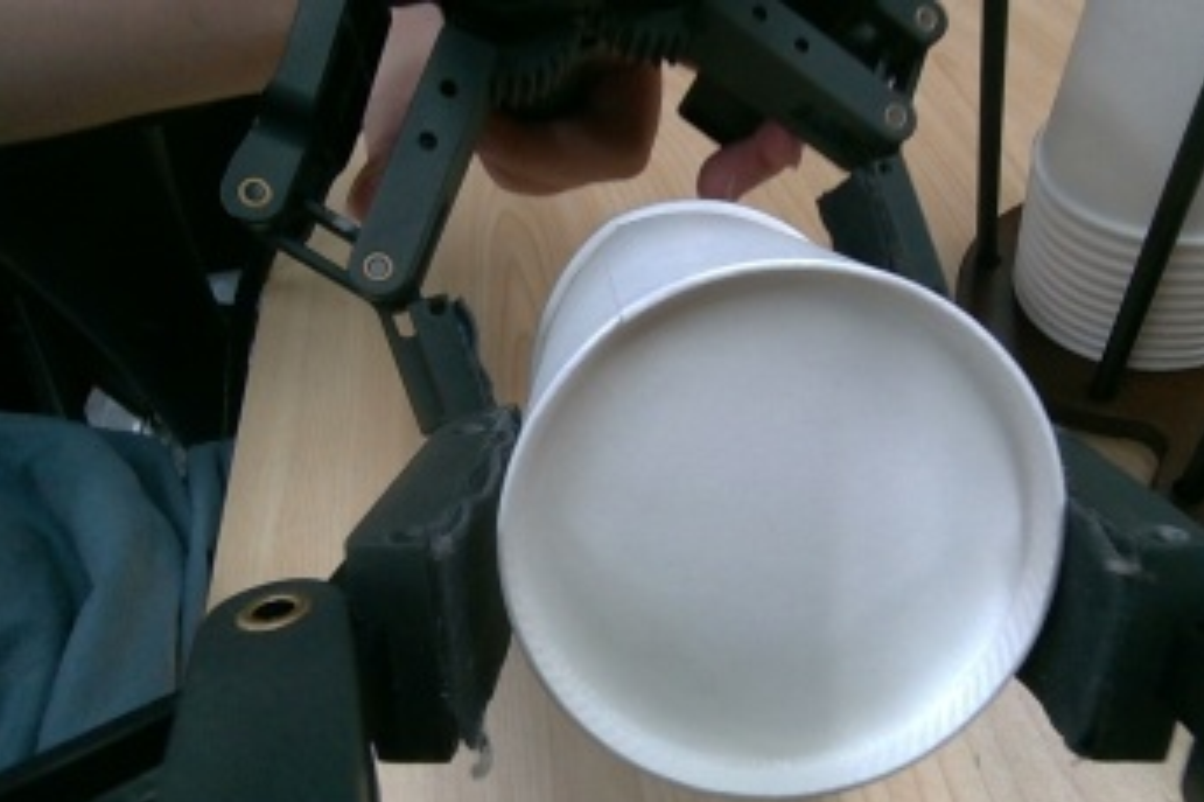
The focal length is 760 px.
- need width of the white paper cup seen at <782, 516>
Answer in metres.
- 0.056 m
- What is the depth value of the white paper cup seen at <782, 516>, in metres?
- 0.077 m
